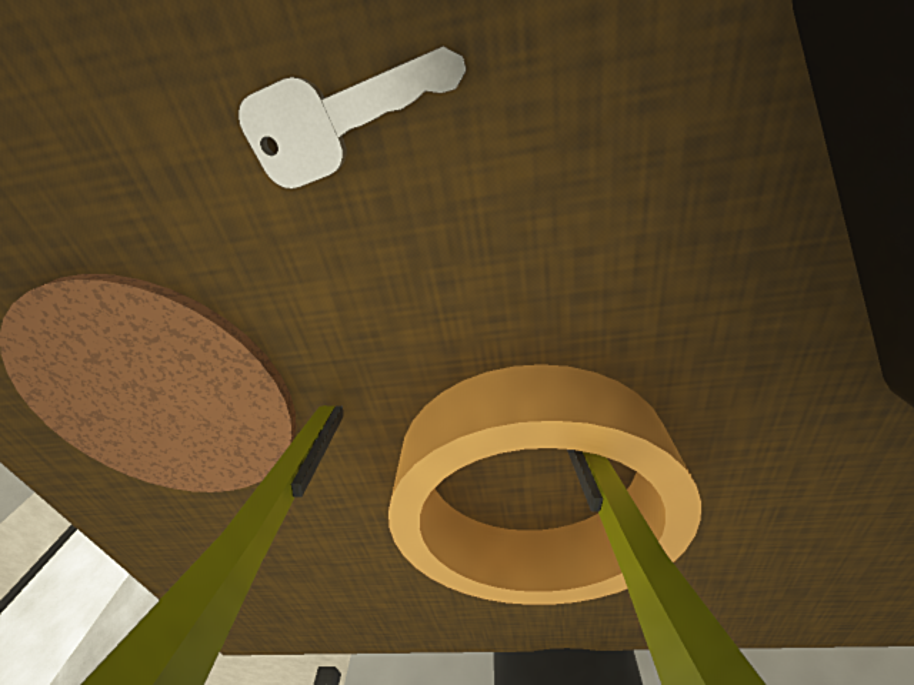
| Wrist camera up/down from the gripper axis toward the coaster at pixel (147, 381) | Up. |
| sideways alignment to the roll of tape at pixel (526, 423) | Right by 2.0cm. |
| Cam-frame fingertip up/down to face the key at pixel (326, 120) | Up. |
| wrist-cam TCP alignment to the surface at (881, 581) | Right by 18.8cm; down by 9.1cm. |
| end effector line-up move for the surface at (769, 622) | Right by 15.8cm; down by 13.3cm. |
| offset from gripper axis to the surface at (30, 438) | Left by 15.9cm; down by 1.8cm. |
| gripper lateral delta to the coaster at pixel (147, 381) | Left by 9.6cm. |
